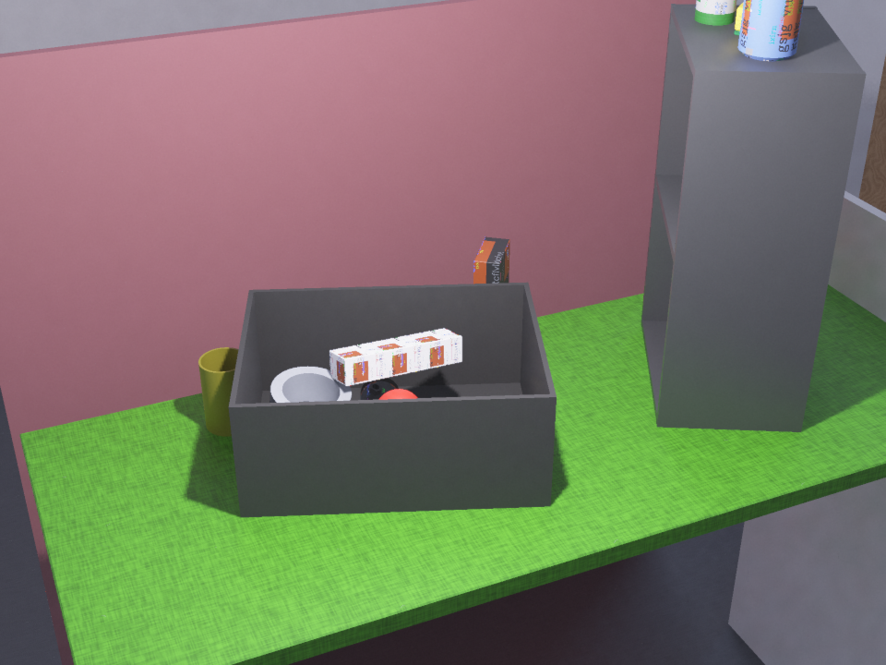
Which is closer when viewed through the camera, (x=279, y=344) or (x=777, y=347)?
(x=777, y=347)

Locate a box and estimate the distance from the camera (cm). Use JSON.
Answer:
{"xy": [395, 356], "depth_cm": 160.2}

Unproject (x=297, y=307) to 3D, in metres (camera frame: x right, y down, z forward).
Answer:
(-0.208, -0.036, 1.730)

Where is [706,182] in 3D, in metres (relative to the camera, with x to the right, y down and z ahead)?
(0.334, -0.190, 1.529)

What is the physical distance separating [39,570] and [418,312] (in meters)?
1.489

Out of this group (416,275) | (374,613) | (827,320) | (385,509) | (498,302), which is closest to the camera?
(374,613)

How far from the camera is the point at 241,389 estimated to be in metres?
1.536

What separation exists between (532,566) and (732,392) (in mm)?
418

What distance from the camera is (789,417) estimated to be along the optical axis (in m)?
1.699

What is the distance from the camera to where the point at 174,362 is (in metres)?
2.168

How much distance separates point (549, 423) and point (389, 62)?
83.7cm

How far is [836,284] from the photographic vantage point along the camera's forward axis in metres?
2.073

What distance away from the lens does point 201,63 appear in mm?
1932

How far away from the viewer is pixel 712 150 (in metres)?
1.507

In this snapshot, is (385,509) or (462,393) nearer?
(385,509)

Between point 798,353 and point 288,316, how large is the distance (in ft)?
2.348

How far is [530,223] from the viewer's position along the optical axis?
2345 millimetres

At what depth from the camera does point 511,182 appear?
89.86 inches
